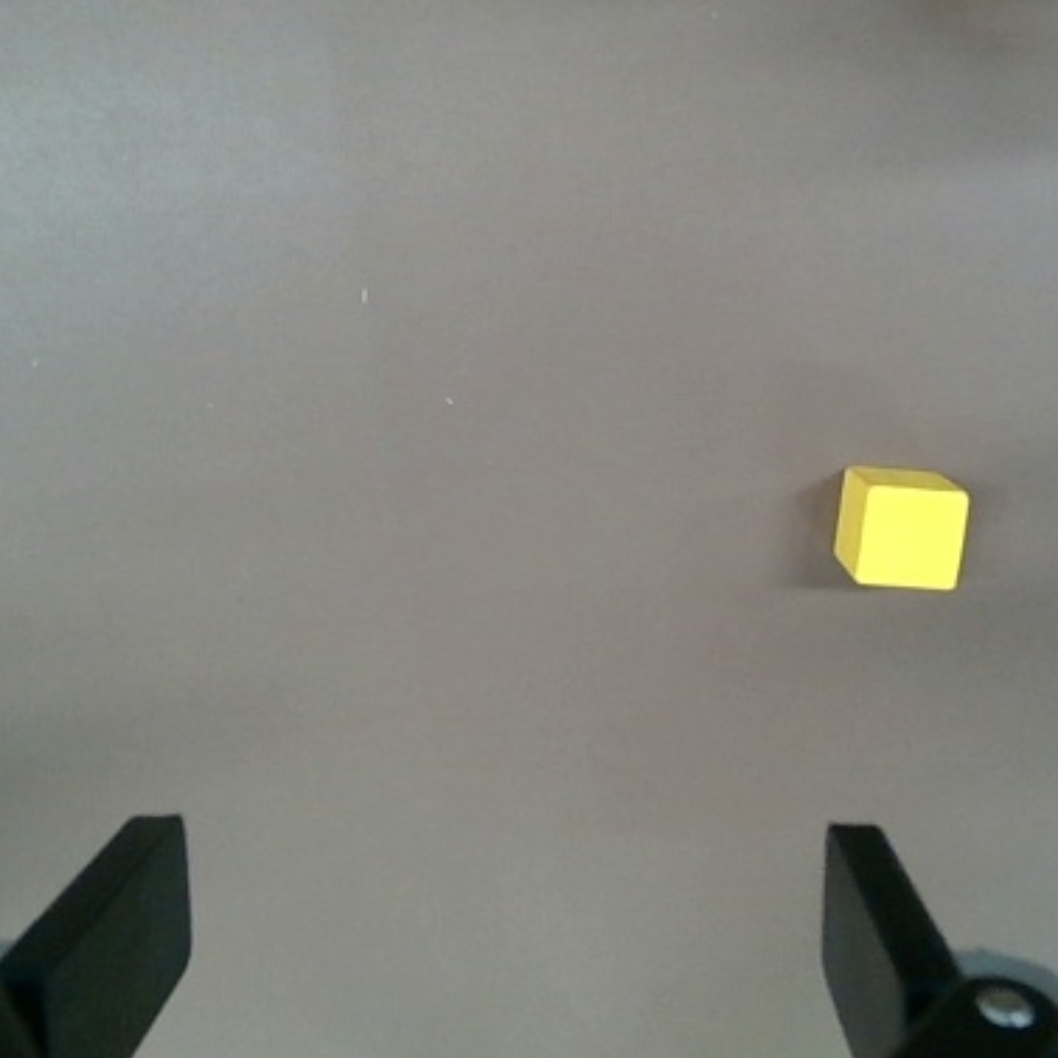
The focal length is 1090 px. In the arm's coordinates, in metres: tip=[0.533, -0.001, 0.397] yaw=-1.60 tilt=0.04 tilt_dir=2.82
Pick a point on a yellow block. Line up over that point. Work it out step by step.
Yellow block: pixel (902, 531)
Where the gripper would land: (568, 450)
Error right in the image: about 0.159 m
Error up in the image: about -0.034 m
Image right, in the arm's axes = (cos(yaw), sin(yaw)) = (cos(-1.60), sin(-1.60)) = (-0.029, -1.000)
Image up, in the arm's axes = (-sin(yaw), cos(yaw)) = (1.000, -0.029)
Move = error right * image right + error up * image up = 0.159 * (-0.029, -1.000) + (-0.034) * (1.000, -0.029) = (-0.039, -0.158) m
Goal = tip + move = (0.533, -0.001) + (-0.039, -0.158) = (0.494, -0.159) m
Length of the move = sqrt((-0.039)^2 + (-0.158)^2) = 0.163 m
Lined up already (within 0.02 m)? 0.163 >= 0.02, so no
